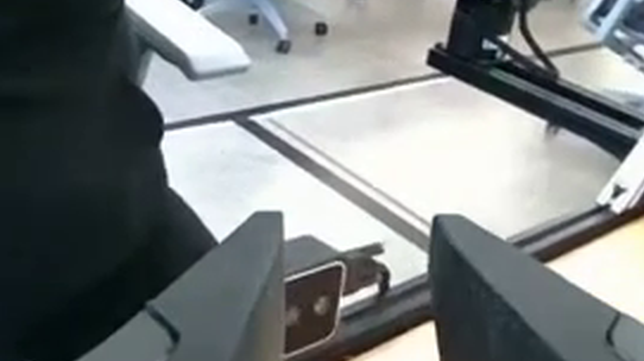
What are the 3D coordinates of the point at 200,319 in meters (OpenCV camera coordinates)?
(-0.011, 0.013, 0.073)

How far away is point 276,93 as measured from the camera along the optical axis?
2.882 m

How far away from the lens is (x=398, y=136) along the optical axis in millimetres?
2726

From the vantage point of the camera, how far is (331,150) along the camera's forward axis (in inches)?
98.82

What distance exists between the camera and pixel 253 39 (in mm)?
3403

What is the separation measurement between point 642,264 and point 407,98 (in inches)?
100.92

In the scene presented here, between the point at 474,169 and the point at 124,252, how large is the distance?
2123 millimetres

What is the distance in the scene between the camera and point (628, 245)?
546 millimetres

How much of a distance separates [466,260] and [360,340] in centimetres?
31.6

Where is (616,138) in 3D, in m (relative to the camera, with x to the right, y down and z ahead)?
(0.257, -0.038, 0.685)

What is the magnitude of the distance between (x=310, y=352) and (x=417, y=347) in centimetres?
6.7

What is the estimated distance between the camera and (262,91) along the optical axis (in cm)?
288.0

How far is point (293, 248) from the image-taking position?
0.359m

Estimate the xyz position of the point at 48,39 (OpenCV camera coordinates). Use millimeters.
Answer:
(-175, -91, 483)

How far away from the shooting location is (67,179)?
508mm

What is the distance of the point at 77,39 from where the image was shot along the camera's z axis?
49.8cm

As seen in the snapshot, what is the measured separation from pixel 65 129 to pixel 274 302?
1.476 ft

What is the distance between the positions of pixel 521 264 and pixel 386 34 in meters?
3.803
